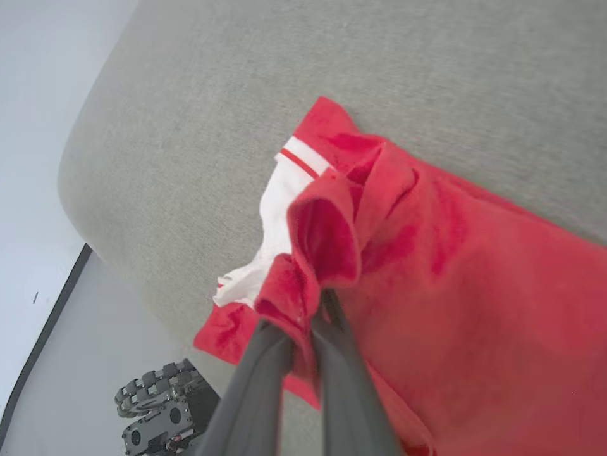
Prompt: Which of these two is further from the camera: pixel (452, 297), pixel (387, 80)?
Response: Pixel (387, 80).

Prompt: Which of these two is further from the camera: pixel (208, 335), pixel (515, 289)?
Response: Pixel (208, 335).

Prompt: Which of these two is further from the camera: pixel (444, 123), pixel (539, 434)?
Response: Pixel (444, 123).

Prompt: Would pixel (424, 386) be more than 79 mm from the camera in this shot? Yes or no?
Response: Yes.

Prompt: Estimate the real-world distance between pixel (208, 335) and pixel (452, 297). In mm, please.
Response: 164 mm.

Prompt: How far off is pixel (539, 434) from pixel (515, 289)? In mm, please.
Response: 64 mm.

